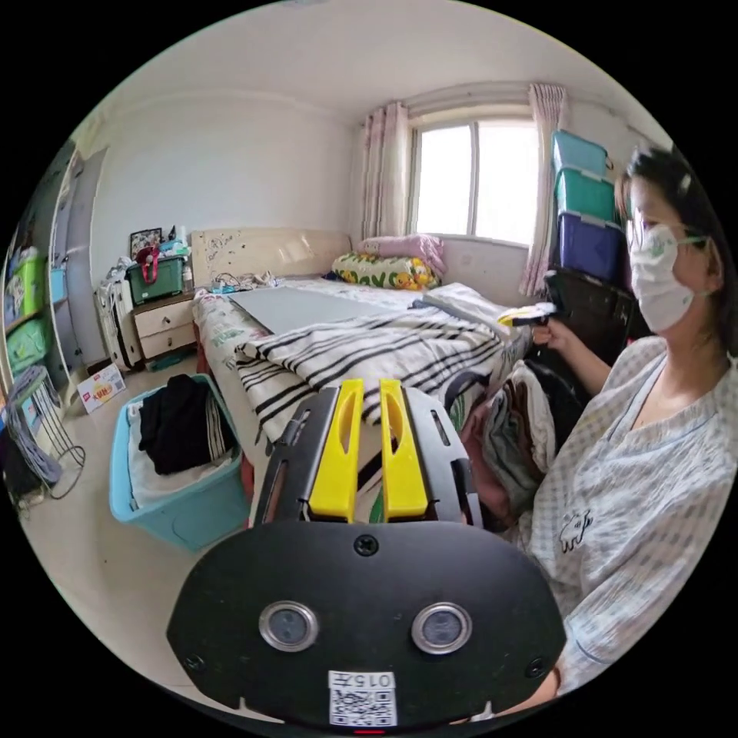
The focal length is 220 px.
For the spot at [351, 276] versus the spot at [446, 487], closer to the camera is the spot at [446, 487].
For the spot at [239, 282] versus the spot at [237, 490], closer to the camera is the spot at [237, 490].
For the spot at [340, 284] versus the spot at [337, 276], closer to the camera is the spot at [340, 284].
